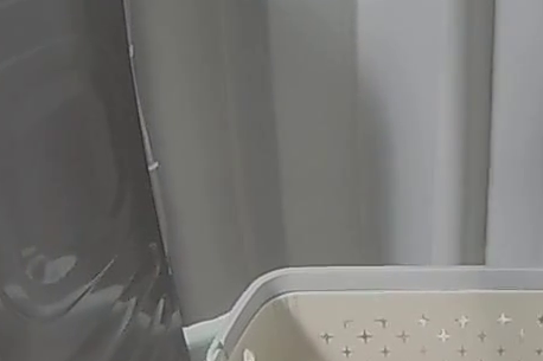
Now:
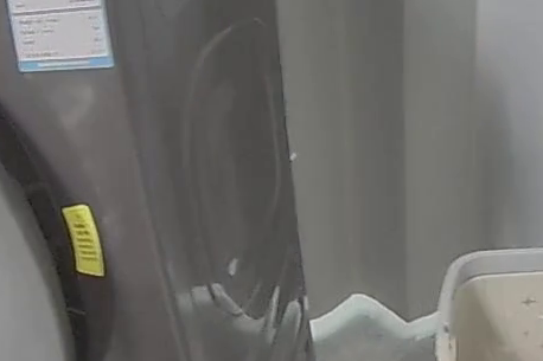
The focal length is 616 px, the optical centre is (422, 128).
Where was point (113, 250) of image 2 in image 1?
out of view
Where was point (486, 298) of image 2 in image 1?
[300, 315]
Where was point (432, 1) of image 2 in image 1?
[299, 10]
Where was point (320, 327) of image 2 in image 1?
[212, 333]
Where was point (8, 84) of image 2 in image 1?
out of view
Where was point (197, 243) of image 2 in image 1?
out of view
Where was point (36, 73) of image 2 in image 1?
out of view
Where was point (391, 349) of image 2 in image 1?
hidden
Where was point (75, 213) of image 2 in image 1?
out of view
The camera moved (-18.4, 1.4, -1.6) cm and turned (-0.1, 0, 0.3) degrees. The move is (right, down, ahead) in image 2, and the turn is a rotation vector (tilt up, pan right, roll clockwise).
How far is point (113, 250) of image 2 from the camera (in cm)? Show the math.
Same point in image 1: out of view, so can't triangulate
Estimated depth ≈ 38.6 cm
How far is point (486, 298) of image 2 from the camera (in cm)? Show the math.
Same point in image 1: (300, 315)
Lens distortion: too large to triangulate
Estimated depth ≈ 60.8 cm
